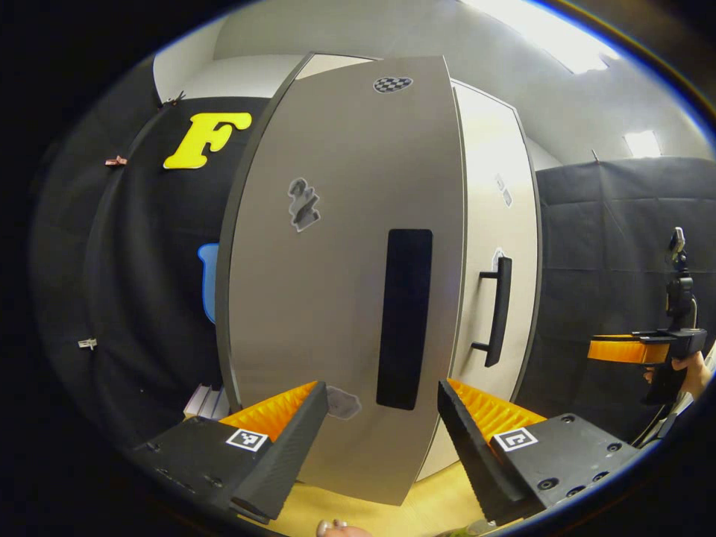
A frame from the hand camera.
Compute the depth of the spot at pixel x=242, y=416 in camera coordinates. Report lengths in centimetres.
~8.9 cm
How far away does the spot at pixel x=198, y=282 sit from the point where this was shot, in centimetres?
~61.6 cm
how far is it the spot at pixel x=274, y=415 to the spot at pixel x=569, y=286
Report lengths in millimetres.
~1106 mm
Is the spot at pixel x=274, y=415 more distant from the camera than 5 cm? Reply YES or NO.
YES
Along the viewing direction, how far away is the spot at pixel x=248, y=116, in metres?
~0.668 m
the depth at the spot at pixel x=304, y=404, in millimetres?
~112 mm
